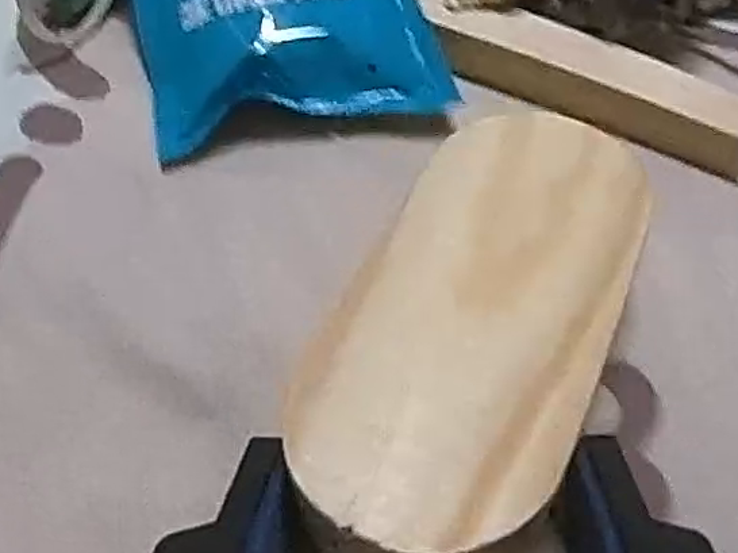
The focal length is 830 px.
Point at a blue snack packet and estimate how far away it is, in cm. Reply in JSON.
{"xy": [308, 18], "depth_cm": 17.0}
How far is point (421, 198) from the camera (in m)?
0.135
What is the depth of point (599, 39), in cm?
19.3
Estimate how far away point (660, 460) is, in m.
0.133
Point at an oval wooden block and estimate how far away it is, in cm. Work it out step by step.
Position in the image: (444, 390)
Opposite edges: (341, 300), (586, 406)
Apparent span = √((586 − 341)² + (406 − 300)²) = 267 px
Physical span ≈ 3.9 cm
Depth = focal length × physical span / apparent span = 830 × 3.9 / 267 = 12.1 cm
